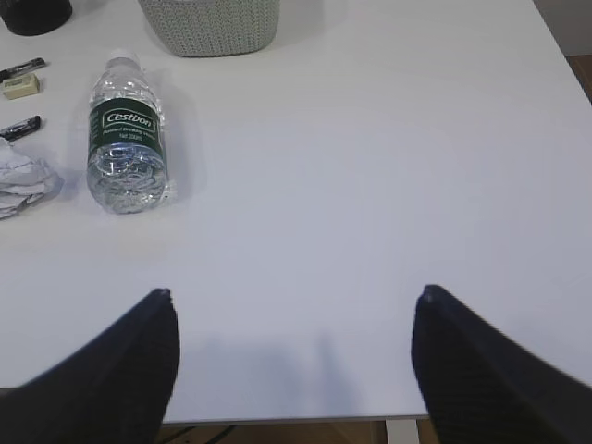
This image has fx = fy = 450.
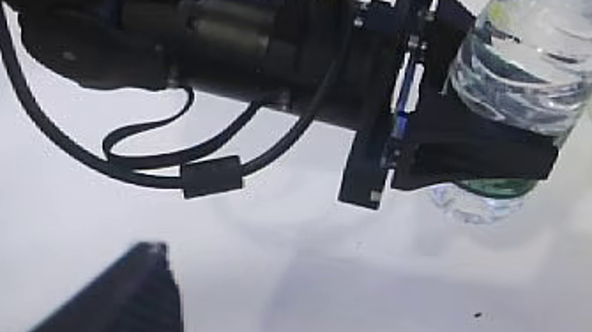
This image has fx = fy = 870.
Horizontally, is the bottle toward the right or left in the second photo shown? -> right
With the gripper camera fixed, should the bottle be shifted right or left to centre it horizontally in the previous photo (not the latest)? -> right
